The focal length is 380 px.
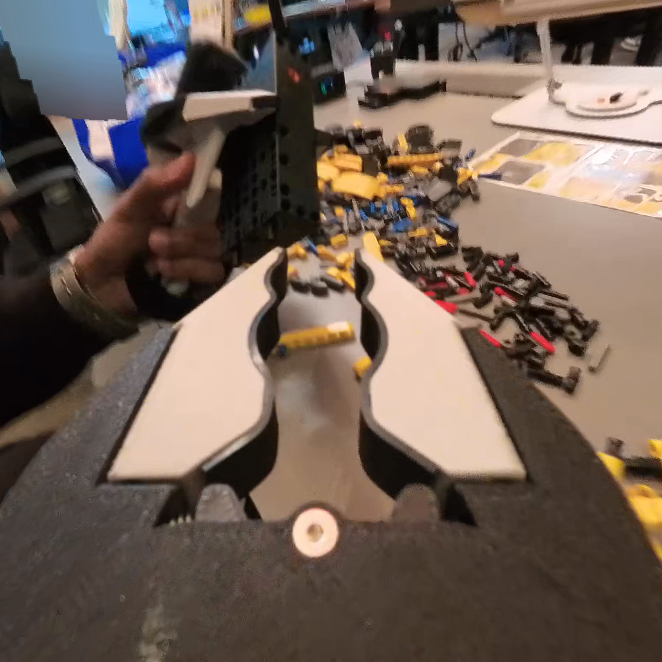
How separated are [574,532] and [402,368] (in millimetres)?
38

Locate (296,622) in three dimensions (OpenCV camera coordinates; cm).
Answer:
(-0.4, 3.3, 4.8)

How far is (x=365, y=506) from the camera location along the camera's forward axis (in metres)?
0.192

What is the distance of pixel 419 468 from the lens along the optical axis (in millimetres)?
69

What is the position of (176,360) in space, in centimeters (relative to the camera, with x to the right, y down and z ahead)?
(-3.4, 0.6, 8.6)

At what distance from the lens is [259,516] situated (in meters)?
0.204

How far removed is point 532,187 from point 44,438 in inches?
17.38

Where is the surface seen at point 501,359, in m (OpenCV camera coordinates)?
(0.038, 0.006, 0.088)

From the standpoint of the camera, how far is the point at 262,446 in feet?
0.240

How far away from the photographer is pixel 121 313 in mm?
276

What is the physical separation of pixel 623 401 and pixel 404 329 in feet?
0.559

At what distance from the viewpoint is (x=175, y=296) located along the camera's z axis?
0.851ft

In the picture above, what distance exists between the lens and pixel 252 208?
180 mm

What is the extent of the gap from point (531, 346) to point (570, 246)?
0.385ft

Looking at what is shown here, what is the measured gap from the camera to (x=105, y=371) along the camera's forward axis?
0.313 metres

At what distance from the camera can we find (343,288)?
1.017ft

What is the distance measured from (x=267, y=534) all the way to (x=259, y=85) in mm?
203
